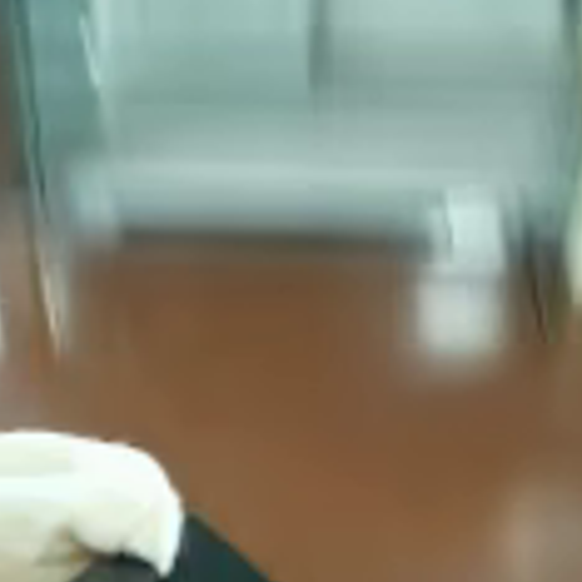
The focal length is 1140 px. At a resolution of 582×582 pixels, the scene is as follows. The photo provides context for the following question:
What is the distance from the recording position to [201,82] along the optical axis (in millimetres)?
1502

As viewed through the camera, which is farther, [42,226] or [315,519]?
[42,226]

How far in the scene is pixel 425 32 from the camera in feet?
4.769

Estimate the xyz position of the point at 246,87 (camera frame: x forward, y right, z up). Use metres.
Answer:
(1.500, -0.059, 0.266)

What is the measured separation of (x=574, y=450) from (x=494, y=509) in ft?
0.410

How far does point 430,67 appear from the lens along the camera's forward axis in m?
1.471

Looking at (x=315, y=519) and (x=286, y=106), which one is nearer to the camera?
(x=315, y=519)

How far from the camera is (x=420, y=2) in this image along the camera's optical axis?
4.740 feet

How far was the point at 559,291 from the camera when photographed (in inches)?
53.33

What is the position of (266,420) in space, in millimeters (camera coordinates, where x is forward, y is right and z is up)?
(1132, -25, -128)

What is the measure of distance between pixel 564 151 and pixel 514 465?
534mm

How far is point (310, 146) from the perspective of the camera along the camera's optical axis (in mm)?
1501

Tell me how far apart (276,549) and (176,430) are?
19.1cm

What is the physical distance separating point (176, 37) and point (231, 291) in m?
0.369

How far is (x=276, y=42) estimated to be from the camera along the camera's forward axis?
1479 millimetres

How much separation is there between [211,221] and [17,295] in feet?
0.981

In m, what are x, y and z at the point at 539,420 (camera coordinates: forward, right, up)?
(1.150, 0.241, -0.127)

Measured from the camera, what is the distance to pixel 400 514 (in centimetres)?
102.2

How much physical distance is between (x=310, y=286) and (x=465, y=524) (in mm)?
424

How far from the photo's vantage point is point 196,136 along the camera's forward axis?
1515 millimetres

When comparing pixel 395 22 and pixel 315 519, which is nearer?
pixel 315 519
